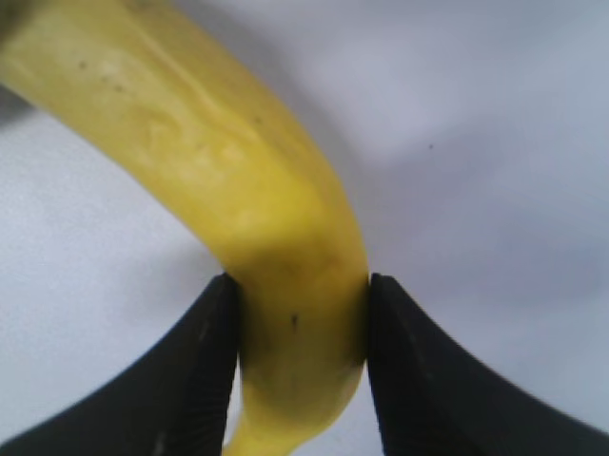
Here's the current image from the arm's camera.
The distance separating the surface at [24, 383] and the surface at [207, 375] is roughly 4 in.
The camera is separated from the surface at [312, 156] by 5 in.
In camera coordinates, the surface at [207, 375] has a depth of 3 in.
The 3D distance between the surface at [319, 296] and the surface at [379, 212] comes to 2 in.
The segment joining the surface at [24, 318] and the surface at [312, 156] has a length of 4 in.
